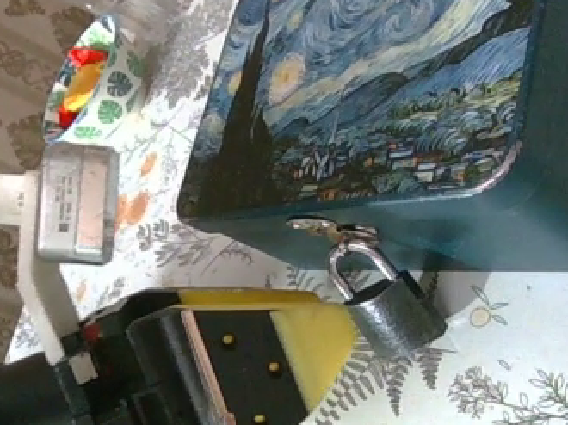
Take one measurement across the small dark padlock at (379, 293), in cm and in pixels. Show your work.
Physical size ≈ 5.0 cm
Opposite edges: (342, 240), (418, 348)
Size in pixels = sqrt((418 - 342)^2 + (348 - 240)^2) = 132 px
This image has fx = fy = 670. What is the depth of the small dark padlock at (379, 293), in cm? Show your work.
Distance from the camera = focal length * physical size / size in pixels = 670 * 5.0 / 132 = 25.4 cm
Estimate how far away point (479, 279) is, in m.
0.259
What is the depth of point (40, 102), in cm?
75.8
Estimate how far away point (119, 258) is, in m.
0.522
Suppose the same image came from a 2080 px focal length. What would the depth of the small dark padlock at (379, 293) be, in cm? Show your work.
Distance from the camera = focal length * physical size / size in pixels = 2080 * 5.0 / 132 = 78.8 cm
